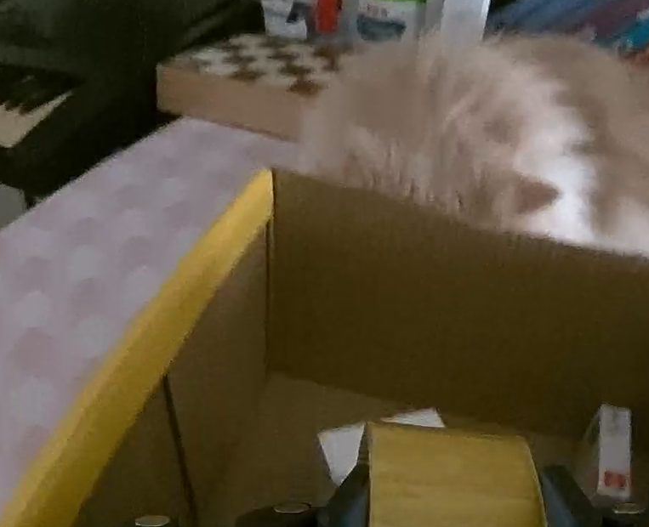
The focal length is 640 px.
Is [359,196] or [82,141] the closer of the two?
[359,196]

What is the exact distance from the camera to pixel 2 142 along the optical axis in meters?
0.538

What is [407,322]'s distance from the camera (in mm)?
284

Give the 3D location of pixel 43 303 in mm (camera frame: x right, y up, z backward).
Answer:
(-178, -20, -372)

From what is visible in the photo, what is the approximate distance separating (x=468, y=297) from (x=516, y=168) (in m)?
0.107

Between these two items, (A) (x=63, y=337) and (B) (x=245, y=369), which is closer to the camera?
(B) (x=245, y=369)

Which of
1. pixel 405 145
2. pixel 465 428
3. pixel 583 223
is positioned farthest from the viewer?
pixel 583 223

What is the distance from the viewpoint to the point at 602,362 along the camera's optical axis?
0.861 ft

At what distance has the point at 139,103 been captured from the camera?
1.932ft

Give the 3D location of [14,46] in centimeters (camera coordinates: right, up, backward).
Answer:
(-40.1, 27.4, -70.2)

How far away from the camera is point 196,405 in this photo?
0.235 metres

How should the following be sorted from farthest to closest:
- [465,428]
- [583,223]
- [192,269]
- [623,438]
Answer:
[583,223], [465,428], [623,438], [192,269]

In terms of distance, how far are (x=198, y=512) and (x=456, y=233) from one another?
0.528 ft

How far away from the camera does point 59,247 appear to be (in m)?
0.418

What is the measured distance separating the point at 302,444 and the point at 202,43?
19.62 inches

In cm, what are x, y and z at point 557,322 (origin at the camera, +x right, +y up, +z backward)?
(10.0, -2.5, -25.9)

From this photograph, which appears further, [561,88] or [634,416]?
[561,88]

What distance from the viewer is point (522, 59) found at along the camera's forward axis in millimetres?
404

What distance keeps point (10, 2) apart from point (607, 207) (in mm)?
892

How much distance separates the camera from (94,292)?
15.02 inches

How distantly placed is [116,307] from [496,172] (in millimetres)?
234

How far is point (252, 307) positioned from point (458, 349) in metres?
0.096

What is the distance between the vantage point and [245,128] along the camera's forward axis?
56.8cm
